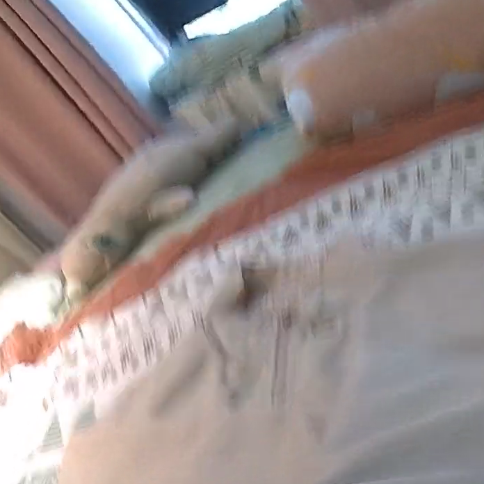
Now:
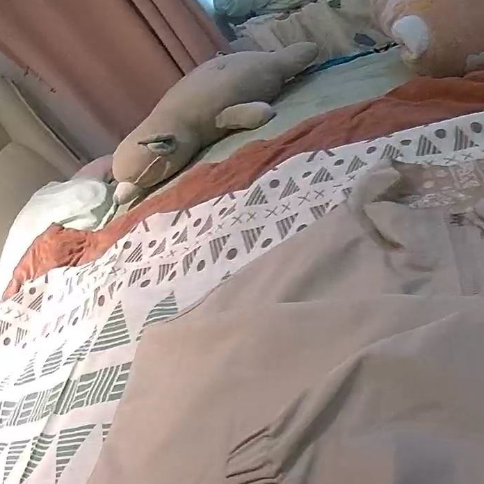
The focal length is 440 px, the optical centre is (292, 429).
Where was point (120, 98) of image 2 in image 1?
[71, 189]
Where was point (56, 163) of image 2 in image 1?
[20, 255]
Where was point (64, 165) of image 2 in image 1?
[27, 257]
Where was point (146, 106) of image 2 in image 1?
[97, 193]
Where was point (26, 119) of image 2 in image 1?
out of view
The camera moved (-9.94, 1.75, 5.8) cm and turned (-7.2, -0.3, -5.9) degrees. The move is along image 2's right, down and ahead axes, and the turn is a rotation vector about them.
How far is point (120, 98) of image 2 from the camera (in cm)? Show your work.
In image 1: (71, 189)
Lens distortion: too large to triangulate
Estimated depth ≈ 107.0 cm
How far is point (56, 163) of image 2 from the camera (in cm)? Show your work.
In image 1: (20, 255)
Lens distortion: too large to triangulate
Estimated depth ≈ 100.1 cm
